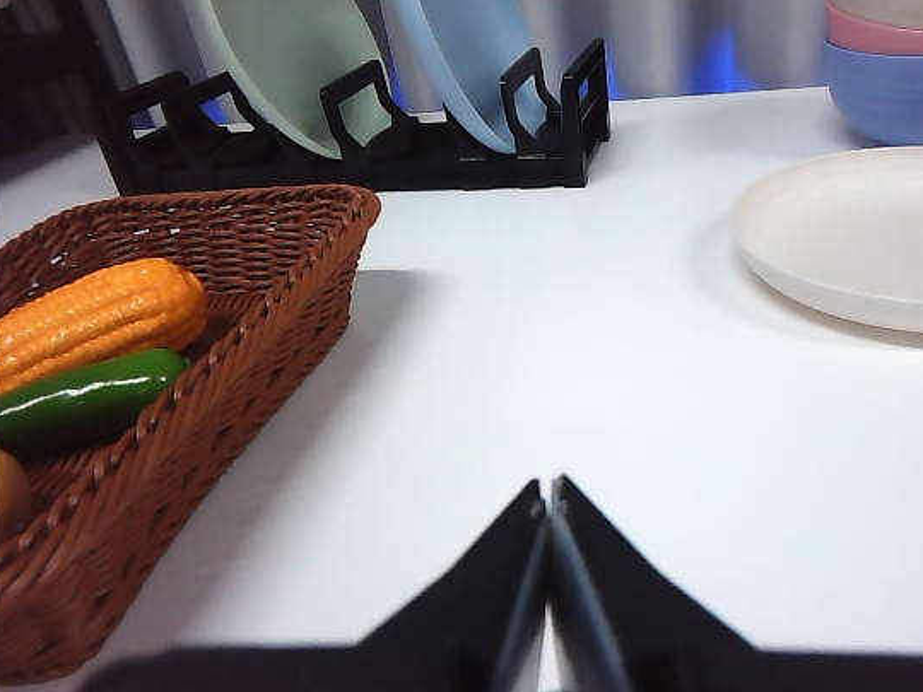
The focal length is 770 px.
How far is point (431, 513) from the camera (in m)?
0.297
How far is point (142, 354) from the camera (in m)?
0.333
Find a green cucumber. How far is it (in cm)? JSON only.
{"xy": [79, 407], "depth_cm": 31.6}
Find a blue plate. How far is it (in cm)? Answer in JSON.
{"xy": [458, 9], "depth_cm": 61.3}
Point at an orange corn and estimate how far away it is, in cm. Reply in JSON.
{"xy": [139, 304], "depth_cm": 35.3}
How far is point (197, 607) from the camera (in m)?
0.272
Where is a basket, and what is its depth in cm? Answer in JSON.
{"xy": [272, 253], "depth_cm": 43.3}
